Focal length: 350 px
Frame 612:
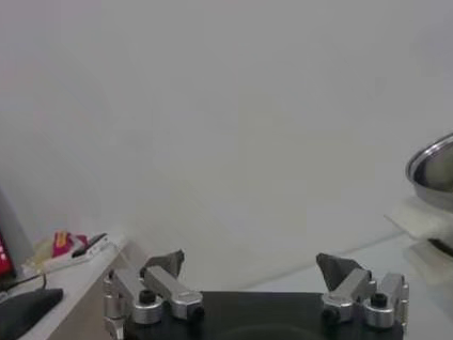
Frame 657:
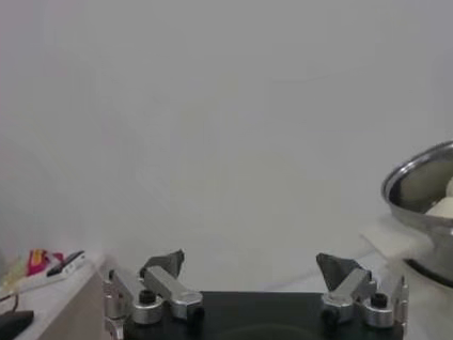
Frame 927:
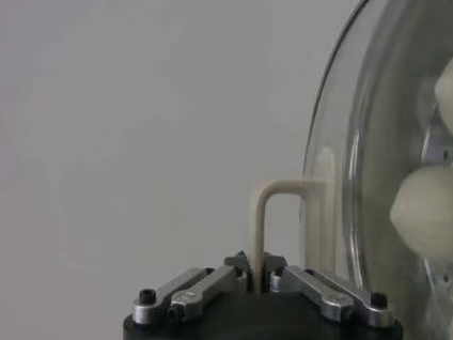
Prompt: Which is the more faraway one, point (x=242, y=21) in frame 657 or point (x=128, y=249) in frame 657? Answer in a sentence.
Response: It would be point (x=128, y=249) in frame 657.

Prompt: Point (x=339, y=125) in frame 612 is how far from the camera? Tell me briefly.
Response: 663 millimeters from the camera.

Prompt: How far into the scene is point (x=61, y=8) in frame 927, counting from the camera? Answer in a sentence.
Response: It's 510 millimeters away.

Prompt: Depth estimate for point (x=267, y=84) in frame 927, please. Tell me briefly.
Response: 508 millimeters.

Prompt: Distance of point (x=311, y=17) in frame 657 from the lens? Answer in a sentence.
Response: It's about 626 millimeters away.

